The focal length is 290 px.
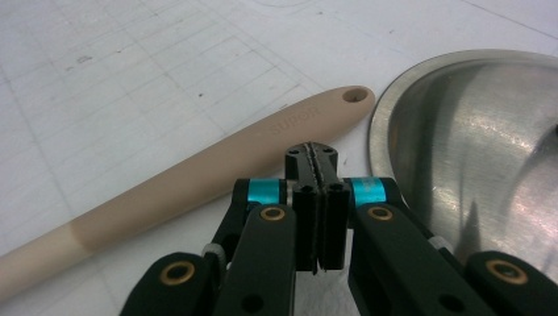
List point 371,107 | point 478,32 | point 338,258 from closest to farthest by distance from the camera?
point 338,258 < point 371,107 < point 478,32

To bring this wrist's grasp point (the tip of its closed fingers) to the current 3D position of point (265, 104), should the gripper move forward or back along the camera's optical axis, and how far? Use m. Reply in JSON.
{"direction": "forward", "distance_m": 0.031}

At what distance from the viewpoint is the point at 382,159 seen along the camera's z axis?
121 mm

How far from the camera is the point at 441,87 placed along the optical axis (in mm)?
140

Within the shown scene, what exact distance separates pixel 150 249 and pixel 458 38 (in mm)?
193

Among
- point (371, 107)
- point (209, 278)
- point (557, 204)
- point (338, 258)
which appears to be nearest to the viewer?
point (209, 278)

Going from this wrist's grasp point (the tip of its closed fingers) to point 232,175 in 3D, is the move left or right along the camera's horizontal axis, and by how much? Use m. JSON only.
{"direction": "left", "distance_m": 0.024}

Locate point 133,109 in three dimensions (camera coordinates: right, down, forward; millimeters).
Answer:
(-75, -24, 146)

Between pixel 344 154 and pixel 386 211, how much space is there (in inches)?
2.37

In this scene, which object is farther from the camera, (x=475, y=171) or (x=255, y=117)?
(x=255, y=117)

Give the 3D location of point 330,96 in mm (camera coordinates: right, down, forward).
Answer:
(20, -23, 108)

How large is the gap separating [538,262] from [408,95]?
82mm

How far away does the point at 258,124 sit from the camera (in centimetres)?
10.3

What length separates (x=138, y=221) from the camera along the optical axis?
106mm

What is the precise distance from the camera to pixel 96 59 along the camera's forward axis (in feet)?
0.56

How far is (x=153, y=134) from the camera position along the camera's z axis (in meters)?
0.14

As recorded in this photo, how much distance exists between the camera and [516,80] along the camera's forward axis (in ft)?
0.45

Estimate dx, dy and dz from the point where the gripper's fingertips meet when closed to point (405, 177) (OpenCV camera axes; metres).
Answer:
(0.043, 0.001, 0.003)

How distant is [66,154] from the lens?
133mm

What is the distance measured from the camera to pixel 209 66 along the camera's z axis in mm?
162

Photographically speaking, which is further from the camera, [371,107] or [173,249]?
[371,107]

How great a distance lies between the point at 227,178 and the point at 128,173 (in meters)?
0.06

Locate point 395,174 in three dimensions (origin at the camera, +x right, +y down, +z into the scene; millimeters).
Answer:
(48, 7, 116)

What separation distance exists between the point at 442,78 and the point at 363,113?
0.05 m

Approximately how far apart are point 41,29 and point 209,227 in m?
0.19

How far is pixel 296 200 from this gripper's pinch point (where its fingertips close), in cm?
4.1

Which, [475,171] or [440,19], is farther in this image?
[440,19]
